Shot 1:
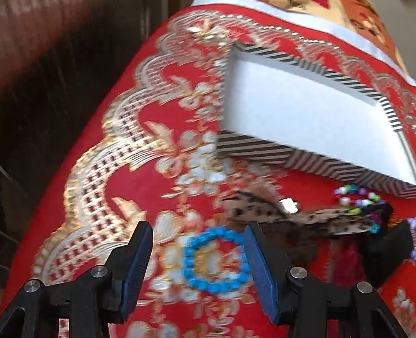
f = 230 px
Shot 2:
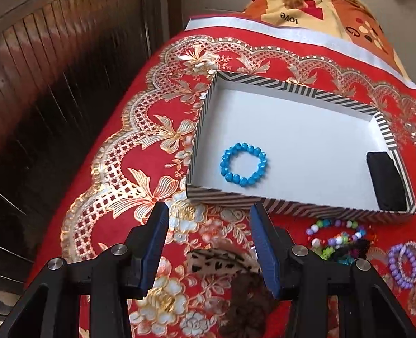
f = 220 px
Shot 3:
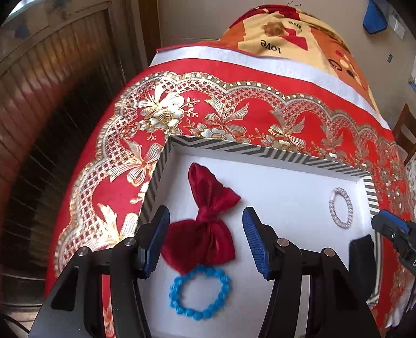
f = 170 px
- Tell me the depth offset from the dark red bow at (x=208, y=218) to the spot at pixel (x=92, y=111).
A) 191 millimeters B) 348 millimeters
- A)
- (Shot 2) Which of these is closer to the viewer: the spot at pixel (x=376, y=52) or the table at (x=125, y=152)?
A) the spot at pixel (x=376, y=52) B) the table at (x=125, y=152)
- B)
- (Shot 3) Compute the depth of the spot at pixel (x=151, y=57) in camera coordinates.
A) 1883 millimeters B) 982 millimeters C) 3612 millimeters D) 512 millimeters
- D)
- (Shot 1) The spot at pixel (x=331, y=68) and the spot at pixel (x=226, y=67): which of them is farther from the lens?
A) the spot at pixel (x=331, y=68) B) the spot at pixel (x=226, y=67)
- A)
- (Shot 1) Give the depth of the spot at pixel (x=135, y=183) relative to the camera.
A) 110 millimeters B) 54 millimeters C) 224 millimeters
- C)
